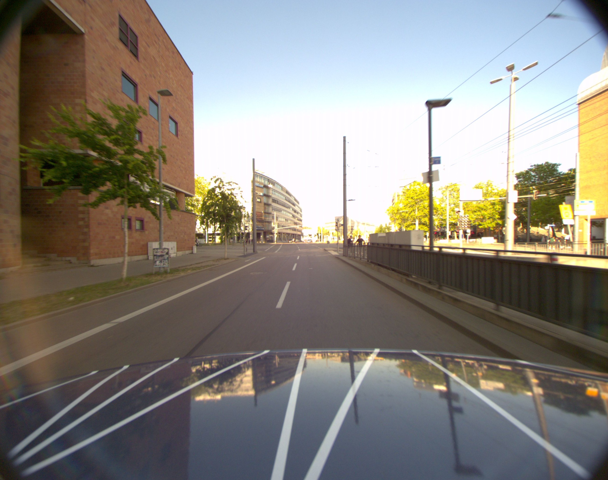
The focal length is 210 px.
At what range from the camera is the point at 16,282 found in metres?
8.45

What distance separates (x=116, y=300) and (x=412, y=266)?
343 inches

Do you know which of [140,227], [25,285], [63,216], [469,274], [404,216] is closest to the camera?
[469,274]

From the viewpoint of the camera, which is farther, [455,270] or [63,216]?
[63,216]

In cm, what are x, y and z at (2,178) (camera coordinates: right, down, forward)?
(-1237, -261, 874)

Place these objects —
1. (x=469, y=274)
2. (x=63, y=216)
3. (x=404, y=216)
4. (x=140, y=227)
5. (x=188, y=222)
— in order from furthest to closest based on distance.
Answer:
(x=404, y=216)
(x=188, y=222)
(x=140, y=227)
(x=63, y=216)
(x=469, y=274)

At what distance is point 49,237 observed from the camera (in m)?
12.0

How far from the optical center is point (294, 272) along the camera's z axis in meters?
10.6

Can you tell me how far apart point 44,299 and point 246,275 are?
639cm

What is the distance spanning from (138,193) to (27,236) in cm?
971

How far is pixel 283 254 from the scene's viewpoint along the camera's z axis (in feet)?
75.1

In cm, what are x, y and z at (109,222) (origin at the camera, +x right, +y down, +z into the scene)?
(-1221, -124, 1332)

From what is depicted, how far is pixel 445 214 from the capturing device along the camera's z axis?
220 ft

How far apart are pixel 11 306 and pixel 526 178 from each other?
76916 mm

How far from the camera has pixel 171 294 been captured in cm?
706

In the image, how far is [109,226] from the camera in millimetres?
13338

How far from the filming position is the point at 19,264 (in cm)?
963

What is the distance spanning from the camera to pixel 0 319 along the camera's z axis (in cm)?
484

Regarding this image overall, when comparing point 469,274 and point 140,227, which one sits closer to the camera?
point 469,274

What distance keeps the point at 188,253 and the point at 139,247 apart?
676 centimetres

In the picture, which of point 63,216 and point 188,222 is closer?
point 63,216

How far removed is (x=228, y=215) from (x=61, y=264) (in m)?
10.0

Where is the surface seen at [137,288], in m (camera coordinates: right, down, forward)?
(-6.12, 1.67, 7.79)
